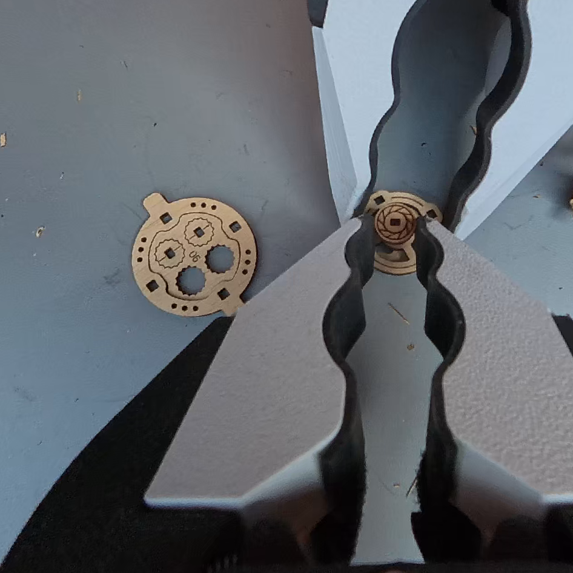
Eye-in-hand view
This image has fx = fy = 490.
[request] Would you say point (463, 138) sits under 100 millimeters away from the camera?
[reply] no
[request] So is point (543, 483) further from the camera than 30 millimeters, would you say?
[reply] yes
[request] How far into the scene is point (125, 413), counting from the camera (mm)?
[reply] about 85 millimeters
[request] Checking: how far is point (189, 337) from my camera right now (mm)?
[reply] about 180 millimeters
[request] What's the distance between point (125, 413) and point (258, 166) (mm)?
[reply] about 114 millimeters
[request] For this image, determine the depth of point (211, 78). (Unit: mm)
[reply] about 184 millimeters
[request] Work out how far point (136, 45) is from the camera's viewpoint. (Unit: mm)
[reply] about 190 millimeters
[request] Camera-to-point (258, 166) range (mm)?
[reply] about 179 millimeters
